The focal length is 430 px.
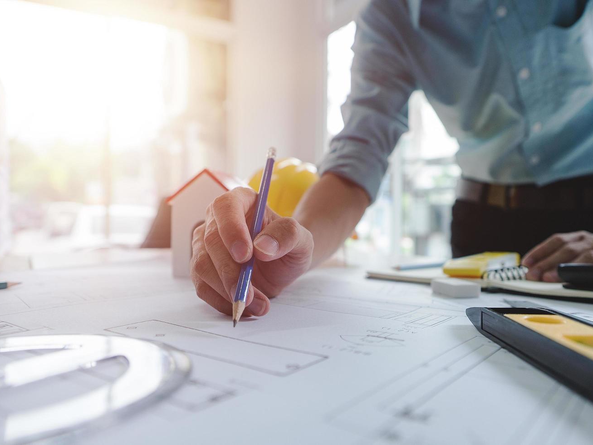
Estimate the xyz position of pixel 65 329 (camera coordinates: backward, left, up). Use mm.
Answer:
(-421, 221, -103)

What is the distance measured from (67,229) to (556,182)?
3.46m

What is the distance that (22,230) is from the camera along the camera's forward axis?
3329 mm

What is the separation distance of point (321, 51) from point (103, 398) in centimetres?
392

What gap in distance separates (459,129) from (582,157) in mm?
272

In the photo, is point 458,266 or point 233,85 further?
point 233,85

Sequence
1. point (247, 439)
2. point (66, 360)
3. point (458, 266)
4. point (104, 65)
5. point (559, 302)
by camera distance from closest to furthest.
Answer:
1. point (247, 439)
2. point (66, 360)
3. point (559, 302)
4. point (458, 266)
5. point (104, 65)

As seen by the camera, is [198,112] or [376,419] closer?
[376,419]

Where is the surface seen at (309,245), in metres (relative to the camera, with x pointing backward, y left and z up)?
(-0.55, -0.02, -0.03)

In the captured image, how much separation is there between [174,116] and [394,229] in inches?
80.6

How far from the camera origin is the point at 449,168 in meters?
3.32

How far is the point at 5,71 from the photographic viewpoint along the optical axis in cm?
307

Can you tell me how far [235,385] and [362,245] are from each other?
110 inches

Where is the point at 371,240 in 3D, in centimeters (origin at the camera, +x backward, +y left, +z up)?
(-369, -64, -16)

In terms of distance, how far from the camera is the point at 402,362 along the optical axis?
31 cm

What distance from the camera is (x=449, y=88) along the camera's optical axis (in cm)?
99

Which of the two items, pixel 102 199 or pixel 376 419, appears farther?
pixel 102 199

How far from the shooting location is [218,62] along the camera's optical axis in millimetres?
3708

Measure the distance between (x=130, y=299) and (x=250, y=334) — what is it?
261 mm

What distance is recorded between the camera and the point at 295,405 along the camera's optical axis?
24 centimetres

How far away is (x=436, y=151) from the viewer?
335cm

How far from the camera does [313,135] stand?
3829mm

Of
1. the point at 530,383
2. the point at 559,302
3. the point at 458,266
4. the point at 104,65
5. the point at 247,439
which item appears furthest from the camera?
the point at 104,65
